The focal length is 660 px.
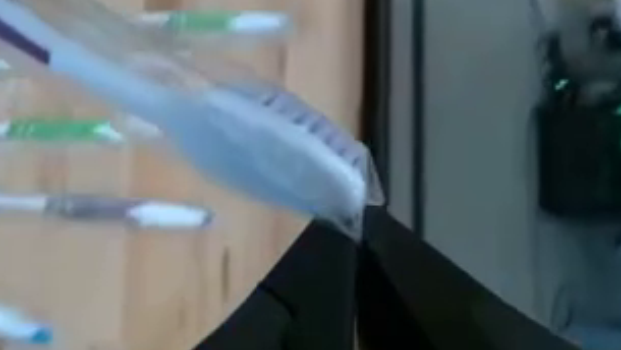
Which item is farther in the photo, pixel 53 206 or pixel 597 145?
pixel 597 145

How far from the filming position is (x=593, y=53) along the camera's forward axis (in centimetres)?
341.3

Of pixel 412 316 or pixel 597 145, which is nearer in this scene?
pixel 412 316

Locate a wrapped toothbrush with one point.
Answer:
[25, 45]

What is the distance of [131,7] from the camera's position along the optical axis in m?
0.403

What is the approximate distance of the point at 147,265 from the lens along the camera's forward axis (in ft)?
1.348

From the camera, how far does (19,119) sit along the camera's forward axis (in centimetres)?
34.8

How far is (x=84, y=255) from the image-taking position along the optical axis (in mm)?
379

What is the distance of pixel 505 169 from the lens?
274.0 cm

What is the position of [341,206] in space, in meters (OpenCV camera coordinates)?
(0.005, 0.005, 0.102)

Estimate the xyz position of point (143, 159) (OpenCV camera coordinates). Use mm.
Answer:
(-104, -10, 409)

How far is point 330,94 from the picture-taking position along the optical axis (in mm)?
547

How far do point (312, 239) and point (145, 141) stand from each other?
0.336 metres

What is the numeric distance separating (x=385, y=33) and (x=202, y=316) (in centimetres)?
29.3

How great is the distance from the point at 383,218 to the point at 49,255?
30.7 centimetres

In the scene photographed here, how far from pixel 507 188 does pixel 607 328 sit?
3.135ft

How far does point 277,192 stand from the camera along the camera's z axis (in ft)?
0.337

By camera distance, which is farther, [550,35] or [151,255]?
[550,35]
